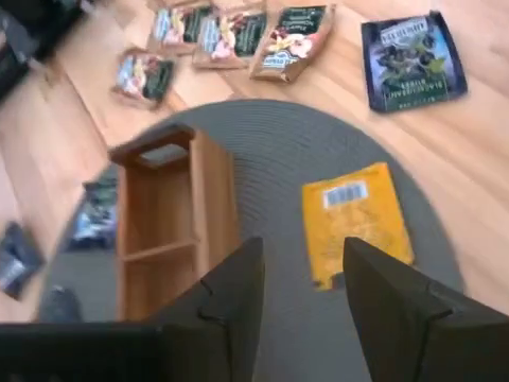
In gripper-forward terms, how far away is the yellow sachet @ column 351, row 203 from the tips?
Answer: ~4.6 in.
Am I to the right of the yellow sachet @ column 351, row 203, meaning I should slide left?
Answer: No.
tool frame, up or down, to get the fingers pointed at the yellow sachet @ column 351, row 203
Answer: Down.
